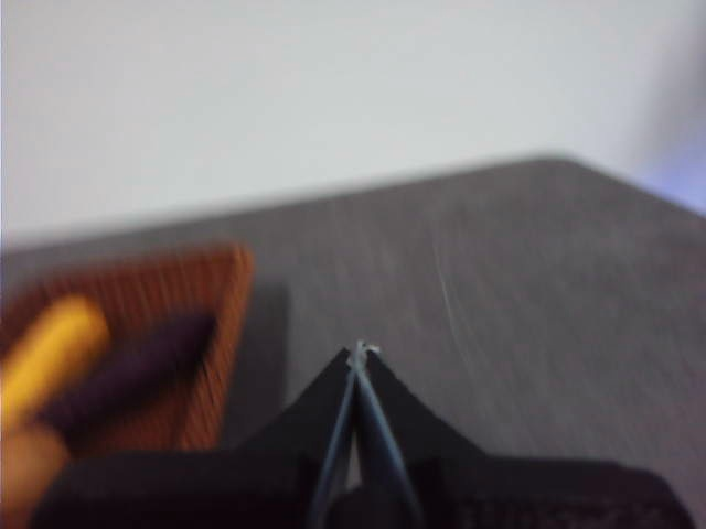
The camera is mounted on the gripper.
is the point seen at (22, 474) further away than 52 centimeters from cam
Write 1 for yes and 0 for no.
0
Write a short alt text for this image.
A blurry view past a dark gripper of a grey surface with a reddish-brown container of colourful items on the left.
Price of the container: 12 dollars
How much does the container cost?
12 dollars
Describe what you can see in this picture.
A dark grey surface fills most of the view, with a pale wall behind it. On the left is a reddish-brown container holding a yellow item, a dark purple item and a tan, rounded item. The dark gripper shows at the bottom, and the picture is blurry.
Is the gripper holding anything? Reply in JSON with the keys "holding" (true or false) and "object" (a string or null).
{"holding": false, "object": null}
